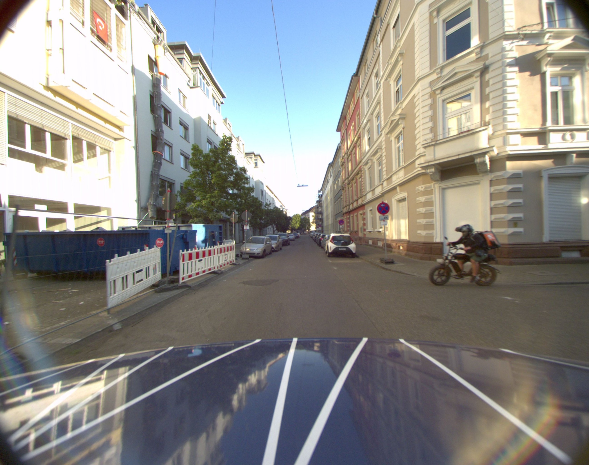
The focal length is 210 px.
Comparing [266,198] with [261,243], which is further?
[266,198]

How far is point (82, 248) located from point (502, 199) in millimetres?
15202

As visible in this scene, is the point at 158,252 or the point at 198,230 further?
the point at 198,230

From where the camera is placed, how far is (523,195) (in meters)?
7.69

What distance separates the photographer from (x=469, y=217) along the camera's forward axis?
343 inches

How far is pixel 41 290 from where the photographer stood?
7.10 metres

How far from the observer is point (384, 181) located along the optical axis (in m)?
14.4

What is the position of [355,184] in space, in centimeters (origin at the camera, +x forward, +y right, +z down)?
(2468, 711, -598)

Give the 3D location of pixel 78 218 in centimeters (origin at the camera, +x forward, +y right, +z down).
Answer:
(1087, -1140, -85)

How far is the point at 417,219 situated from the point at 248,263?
9.38 m

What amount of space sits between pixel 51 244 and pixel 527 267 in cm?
1697

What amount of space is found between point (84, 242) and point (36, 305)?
2468 millimetres

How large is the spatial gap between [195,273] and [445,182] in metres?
10.8

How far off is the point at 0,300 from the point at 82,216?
1442 cm

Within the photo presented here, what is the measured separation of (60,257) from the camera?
7192 mm

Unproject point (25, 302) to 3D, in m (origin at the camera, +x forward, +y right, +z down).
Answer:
(5.60, -7.32, 1.82)

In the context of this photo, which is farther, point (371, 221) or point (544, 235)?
point (371, 221)

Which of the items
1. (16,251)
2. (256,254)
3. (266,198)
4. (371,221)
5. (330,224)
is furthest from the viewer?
(266,198)

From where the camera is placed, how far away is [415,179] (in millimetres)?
10335

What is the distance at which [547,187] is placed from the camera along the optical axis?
759 centimetres

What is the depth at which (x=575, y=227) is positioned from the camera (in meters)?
7.86

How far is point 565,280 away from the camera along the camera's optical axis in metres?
6.07

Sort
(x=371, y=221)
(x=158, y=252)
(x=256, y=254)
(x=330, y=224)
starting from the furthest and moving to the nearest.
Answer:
(x=330, y=224)
(x=371, y=221)
(x=256, y=254)
(x=158, y=252)
